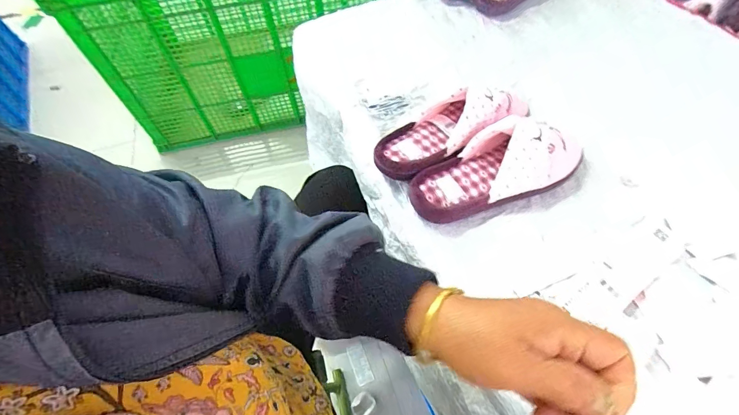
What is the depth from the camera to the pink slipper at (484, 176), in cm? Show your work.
Edge pixels: (409, 199), (575, 139)
Actual span across the view ≈ 21.9 cm
Span in the image = √((575 - 409)² + (199 - 139)²) = 177 px
Focal length ≈ 360 px
Distance from the camera = focal length × actual span / span in the image = 360 × 21.9 / 177 = 44.5 cm
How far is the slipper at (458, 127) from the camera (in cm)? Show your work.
Edge pixels: (376, 167), (512, 92)
Actual span across the view ≈ 20.8 cm
Span in the image = √((512 - 376)² + (167 - 92)²) = 155 px
Distance from the camera = focal length × actual span / span in the image = 360 × 20.8 / 155 = 48.3 cm
